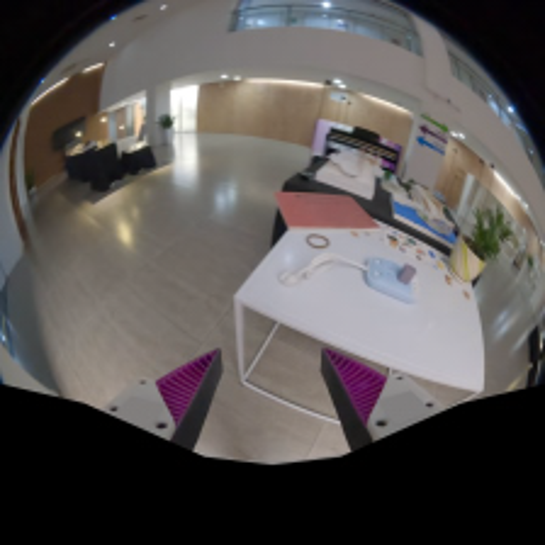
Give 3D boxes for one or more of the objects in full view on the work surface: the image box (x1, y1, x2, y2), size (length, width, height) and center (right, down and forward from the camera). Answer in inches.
1. white cable: [280, 253, 367, 287], [10.0, 2.3, 2.4], [5.5, -0.9, 21.0] in

